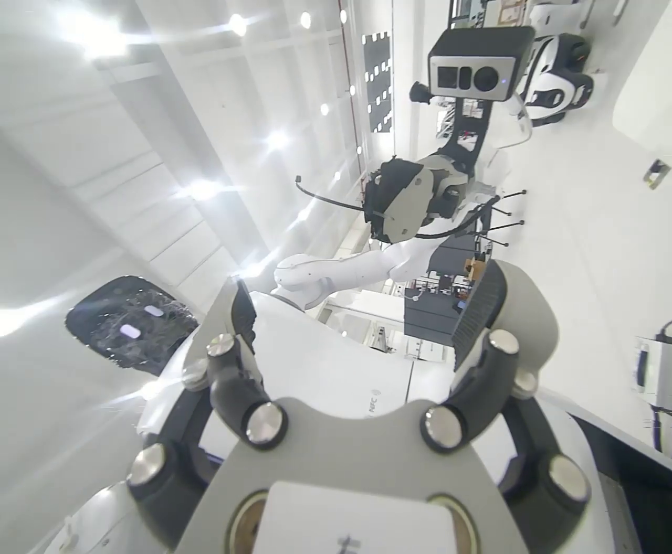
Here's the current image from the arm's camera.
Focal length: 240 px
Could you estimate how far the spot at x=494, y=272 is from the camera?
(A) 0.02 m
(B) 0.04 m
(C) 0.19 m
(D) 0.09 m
D
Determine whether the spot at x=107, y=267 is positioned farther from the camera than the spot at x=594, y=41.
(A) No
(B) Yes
B
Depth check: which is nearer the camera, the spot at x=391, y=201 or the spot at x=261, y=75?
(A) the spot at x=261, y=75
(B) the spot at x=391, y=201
B
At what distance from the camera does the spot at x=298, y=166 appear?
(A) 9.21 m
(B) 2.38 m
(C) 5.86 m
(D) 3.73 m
C
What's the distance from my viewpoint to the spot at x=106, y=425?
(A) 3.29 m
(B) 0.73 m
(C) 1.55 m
A
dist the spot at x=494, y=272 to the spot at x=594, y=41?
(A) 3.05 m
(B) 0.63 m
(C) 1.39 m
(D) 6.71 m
A
